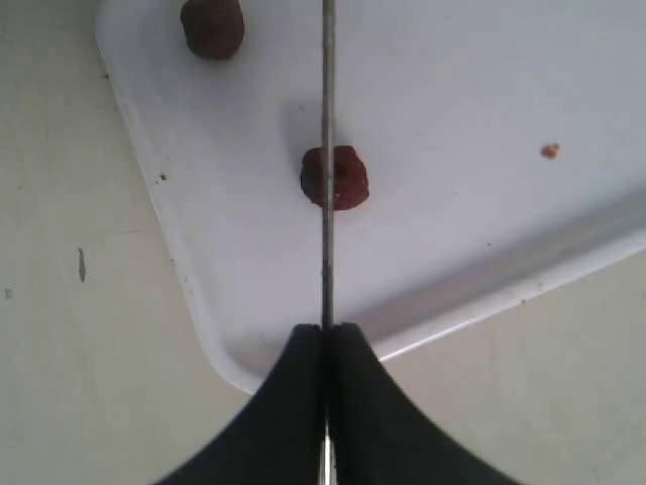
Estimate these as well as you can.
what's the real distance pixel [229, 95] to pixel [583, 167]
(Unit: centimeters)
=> Straight line: 14.1 cm.
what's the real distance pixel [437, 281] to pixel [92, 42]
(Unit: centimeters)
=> Straight line: 18.1 cm.
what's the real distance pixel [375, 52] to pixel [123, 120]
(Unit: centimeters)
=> Straight line: 10.9 cm.
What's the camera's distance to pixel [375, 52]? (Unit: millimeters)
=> Roughly 204 mm.
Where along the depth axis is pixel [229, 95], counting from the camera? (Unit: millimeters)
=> Close to 209 mm.
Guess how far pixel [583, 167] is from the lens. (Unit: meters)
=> The camera is 0.183 m from pixel [583, 167].
